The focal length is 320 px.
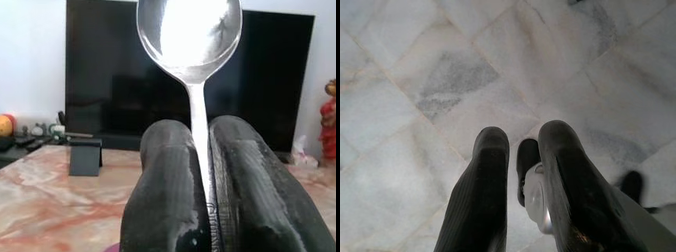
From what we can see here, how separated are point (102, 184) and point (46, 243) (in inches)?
9.27

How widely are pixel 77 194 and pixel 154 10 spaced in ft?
1.744

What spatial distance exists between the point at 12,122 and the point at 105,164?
1.018 metres

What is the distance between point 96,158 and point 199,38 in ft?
2.034

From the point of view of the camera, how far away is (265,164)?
71mm

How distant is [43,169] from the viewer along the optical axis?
72.0 centimetres

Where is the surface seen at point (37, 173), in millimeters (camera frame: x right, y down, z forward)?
(-289, 105, 693)

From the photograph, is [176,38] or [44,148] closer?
[176,38]

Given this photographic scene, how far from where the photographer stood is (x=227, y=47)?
0.119 meters

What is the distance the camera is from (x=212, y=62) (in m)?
0.118

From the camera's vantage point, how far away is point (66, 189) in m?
0.612

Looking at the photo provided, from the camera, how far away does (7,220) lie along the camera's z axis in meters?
0.473

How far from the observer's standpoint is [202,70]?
117 millimetres

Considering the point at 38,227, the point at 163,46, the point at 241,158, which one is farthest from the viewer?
the point at 38,227

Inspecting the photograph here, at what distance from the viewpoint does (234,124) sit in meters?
0.090

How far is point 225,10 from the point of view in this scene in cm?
12.1

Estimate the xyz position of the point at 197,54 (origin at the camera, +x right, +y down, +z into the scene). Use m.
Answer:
(0.011, -0.026, 0.118)

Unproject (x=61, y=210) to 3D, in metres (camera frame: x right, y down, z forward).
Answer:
(-0.178, 0.141, 0.521)

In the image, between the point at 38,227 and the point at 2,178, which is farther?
the point at 2,178

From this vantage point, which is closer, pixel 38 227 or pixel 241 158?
pixel 241 158

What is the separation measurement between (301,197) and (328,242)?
1.2 cm

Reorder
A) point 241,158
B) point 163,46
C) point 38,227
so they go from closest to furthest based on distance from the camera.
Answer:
1. point 241,158
2. point 163,46
3. point 38,227

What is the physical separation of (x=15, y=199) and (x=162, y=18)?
535 millimetres
